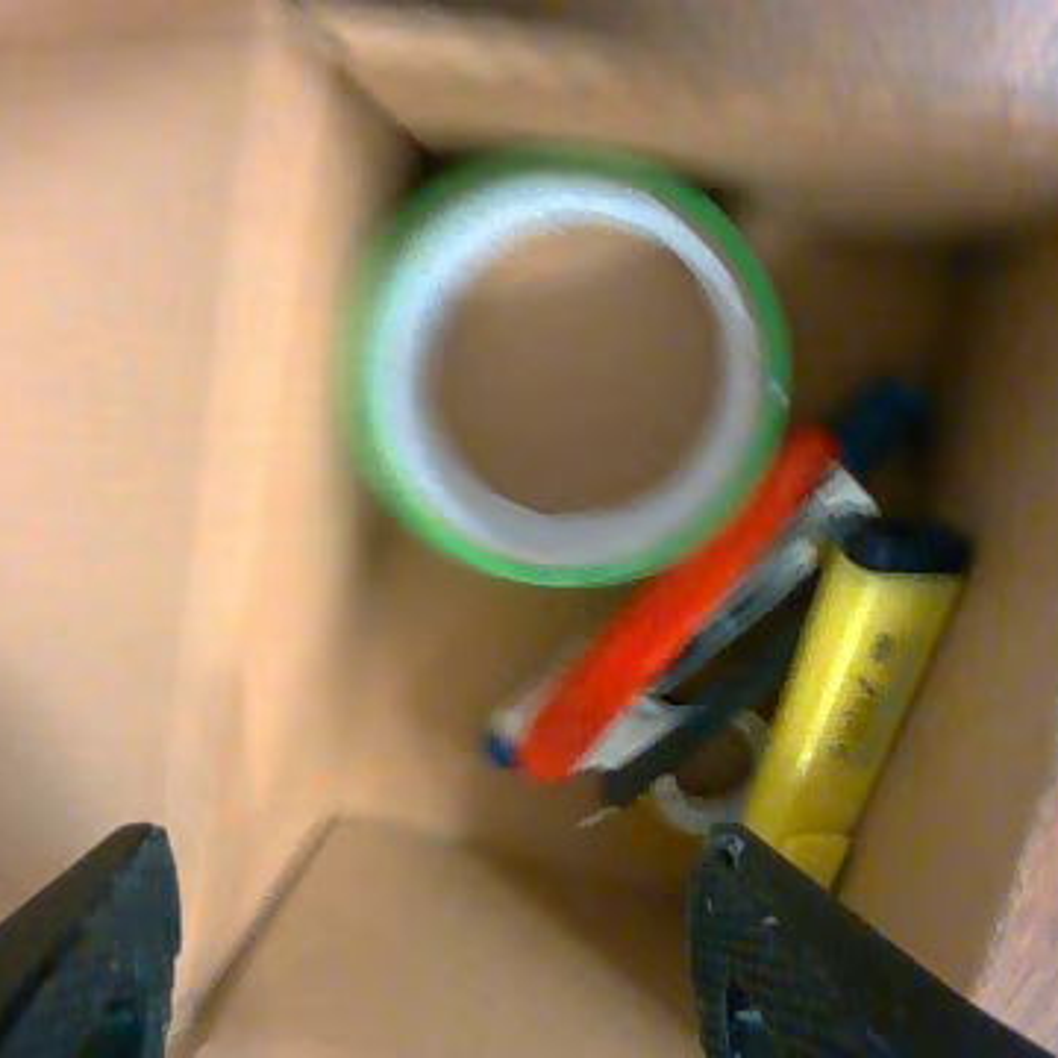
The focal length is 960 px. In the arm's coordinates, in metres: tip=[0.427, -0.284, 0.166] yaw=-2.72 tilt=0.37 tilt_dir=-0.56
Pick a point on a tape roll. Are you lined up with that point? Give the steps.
Tape roll: at (506, 201)
Where the gripper would land: (571, 568)
Gap right in the picture: about -0.015 m
Gap up in the picture: about 0.090 m
Picture right, in the arm's axes = (cos(yaw), sin(yaw)) = (cos(-2.72), sin(-2.72)) = (-0.912, -0.409)
Picture up, in the arm's axes = (-sin(yaw), cos(yaw)) = (0.409, -0.912)
Move = gap right * picture right + gap up * picture up = -0.015 * (-0.912, -0.409) + 0.090 * (0.409, -0.912) = (0.050, -0.076) m
Goal = tip + move = (0.427, -0.284) + (0.050, -0.076) = (0.477, -0.360) m
Distance to move = sqrt(0.050^2 + (-0.076)^2) = 0.091 m
Lined up (within 0.02 m)? 0.091 >= 0.02, so no
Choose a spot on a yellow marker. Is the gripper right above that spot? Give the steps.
Yellow marker: at (891, 577)
Where the gripper would land: (571, 568)
Gap right in the picture: about 0.068 m
Gap up in the picture: about 0.011 m
Picture right, in the arm's axes = (cos(yaw), sin(yaw)) = (cos(-2.72), sin(-2.72)) = (-0.912, -0.409)
Picture up, in the arm's axes = (-sin(yaw), cos(yaw)) = (0.409, -0.912)
Move = gap right * picture right + gap up * picture up = 0.068 * (-0.912, -0.409) + 0.011 * (0.409, -0.912) = (-0.058, -0.038) m
Goal = tip + move = (0.427, -0.284) + (-0.058, -0.038) = (0.369, -0.322) m
Distance to move = sqrt((-0.058)^2 + (-0.038)^2) = 0.069 m
Lined up (within 0.02 m)? 0.069 >= 0.02, so no
